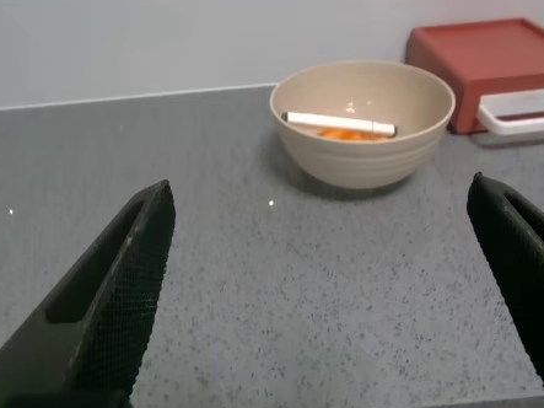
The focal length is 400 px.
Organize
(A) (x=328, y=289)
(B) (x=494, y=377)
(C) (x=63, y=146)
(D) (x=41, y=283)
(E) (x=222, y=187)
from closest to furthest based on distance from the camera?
(B) (x=494, y=377) → (A) (x=328, y=289) → (D) (x=41, y=283) → (E) (x=222, y=187) → (C) (x=63, y=146)

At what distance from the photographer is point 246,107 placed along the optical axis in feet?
2.121

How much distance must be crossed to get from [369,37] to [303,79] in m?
0.236

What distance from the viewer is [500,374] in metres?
0.285

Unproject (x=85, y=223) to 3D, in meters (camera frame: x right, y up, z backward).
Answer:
(-0.212, -0.022, -0.461)

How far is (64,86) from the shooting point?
70.3cm

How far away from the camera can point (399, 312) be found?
33.2 cm

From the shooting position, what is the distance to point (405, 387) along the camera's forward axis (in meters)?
0.285

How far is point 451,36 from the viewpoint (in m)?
0.617

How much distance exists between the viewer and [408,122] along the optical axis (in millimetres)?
492

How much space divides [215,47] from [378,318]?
1.719 feet

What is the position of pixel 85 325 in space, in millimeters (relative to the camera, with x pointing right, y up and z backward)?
(-33, -22, -72)

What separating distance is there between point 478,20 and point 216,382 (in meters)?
0.676

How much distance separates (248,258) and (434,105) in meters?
0.275

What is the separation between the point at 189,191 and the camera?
0.489 meters

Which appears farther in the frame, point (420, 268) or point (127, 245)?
point (420, 268)

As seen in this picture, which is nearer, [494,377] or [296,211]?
[494,377]

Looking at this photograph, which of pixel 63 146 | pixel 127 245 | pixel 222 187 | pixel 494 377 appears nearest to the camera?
pixel 127 245

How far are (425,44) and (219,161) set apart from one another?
1.185ft

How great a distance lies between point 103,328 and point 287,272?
309 millimetres

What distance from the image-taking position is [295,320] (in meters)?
0.337

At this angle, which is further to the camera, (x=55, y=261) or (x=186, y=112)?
(x=186, y=112)

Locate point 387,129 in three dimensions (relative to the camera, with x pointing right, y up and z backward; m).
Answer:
(0.146, 0.093, -0.493)
